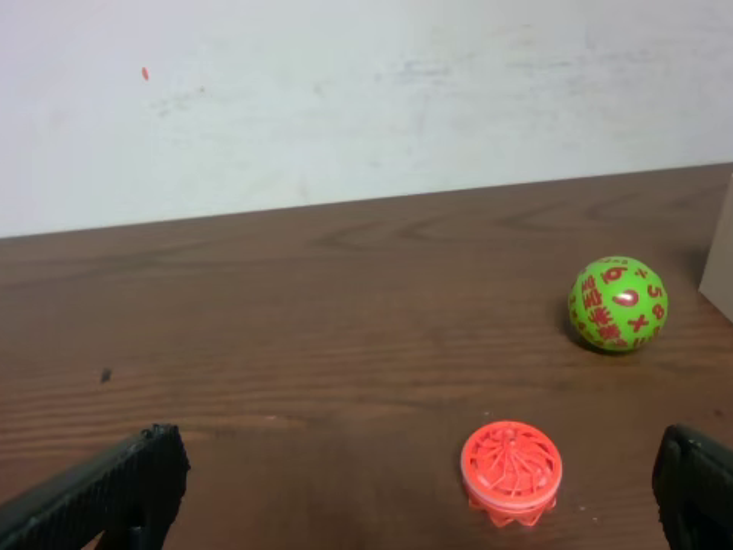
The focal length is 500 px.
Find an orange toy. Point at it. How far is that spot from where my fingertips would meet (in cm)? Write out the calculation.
Where the fingertips would meet: pixel (406, 451), depth ≈ 9.5 cm
Orange toy: pixel (510, 457), depth ≈ 26.0 cm
Forward = object depth - fingertip depth = 26.0 - 9.5 = 16.5 cm
Right of the fingertips ≈ 5.3 cm
Down from the fingertips ≈ 6.1 cm
Total distance = sqrt(forward^2 + right^2 + down^2) = sqrt(16.5^2 + 5.3^2 + 6.1^2) = 18.4 cm
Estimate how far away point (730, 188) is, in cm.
35.5
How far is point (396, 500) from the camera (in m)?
0.269
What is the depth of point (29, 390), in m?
0.361
